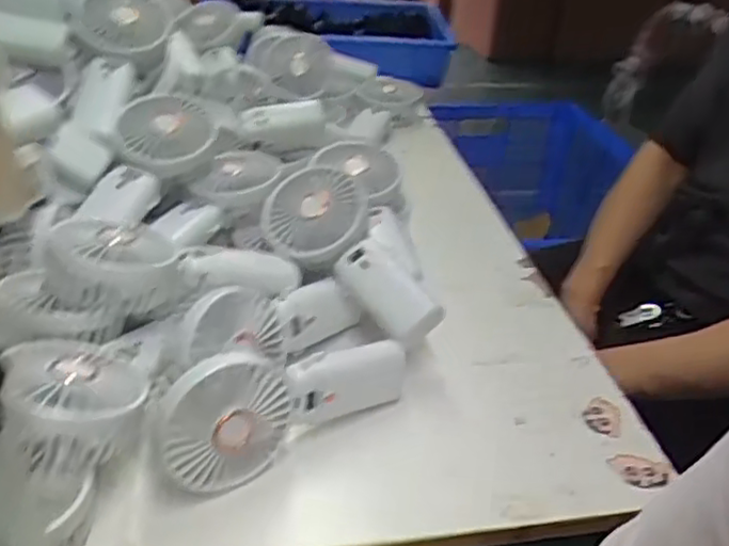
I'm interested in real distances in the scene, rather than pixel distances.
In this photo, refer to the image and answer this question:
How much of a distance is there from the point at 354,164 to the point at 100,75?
0.242 metres

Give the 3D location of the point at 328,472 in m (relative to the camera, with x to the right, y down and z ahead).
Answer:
(-0.023, 0.129, 0.457)

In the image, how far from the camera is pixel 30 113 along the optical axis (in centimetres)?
56.3

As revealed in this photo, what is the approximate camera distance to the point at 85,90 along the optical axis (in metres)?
0.657

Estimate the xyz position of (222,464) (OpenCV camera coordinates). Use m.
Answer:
(-0.087, 0.118, 0.436)

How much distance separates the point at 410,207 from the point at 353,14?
74.4 cm

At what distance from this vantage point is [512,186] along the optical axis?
178.6 cm

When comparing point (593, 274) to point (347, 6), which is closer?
point (593, 274)

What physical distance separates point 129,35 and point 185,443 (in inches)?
16.08

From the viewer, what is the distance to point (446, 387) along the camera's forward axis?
0.541 m

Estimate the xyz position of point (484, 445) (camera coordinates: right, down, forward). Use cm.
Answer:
(8.4, 12.1, 49.6)

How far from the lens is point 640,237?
3.187 ft

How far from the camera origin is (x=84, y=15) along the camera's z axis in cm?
66.7

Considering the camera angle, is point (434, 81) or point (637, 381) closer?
point (637, 381)

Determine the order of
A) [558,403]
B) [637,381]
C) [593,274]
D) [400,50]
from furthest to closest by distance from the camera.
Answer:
[400,50], [593,274], [637,381], [558,403]

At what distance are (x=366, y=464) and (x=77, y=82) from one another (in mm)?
448

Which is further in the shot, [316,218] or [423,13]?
[423,13]

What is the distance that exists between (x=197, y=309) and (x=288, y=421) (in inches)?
3.75

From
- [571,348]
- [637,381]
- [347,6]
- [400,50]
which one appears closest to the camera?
[571,348]

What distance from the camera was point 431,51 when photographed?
3.689 feet

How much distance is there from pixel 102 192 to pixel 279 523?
31.2 cm

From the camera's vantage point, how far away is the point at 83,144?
2.016 feet

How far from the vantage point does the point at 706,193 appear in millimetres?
878
